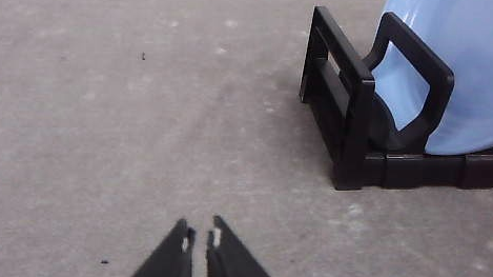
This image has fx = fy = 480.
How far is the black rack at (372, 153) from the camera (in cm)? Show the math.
Actual size ≈ 10.5 cm
Opposite edges: (411, 30), (411, 186)
Size in pixels = 186 − 30 = 156 px
Depth = focal length × actual size / size in pixels = 480 × 10.5 / 156 = 32.3 cm
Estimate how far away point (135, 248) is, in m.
0.27
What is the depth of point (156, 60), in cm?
46.1
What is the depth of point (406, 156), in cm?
30.3
